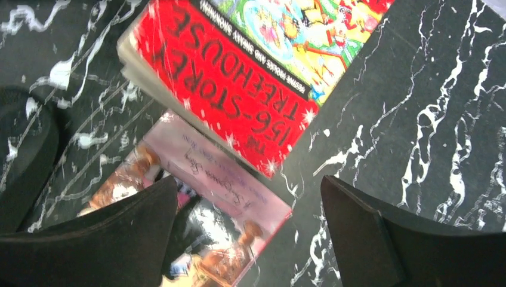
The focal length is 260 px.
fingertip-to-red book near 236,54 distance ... 73 millimeters.
